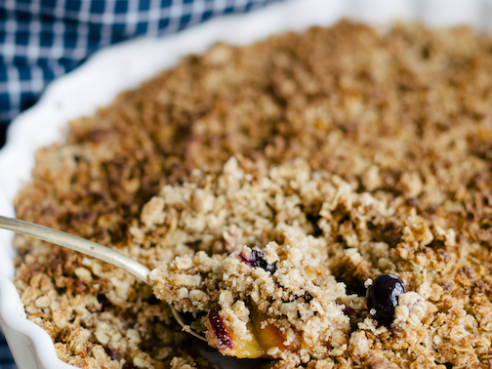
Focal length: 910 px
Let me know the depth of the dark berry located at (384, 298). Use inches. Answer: 10.7
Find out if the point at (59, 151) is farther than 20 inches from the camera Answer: no
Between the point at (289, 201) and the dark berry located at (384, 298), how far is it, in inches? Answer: 2.4
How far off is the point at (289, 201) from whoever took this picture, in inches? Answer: 12.5
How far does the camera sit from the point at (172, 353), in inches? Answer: 11.5
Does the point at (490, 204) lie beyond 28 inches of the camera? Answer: no
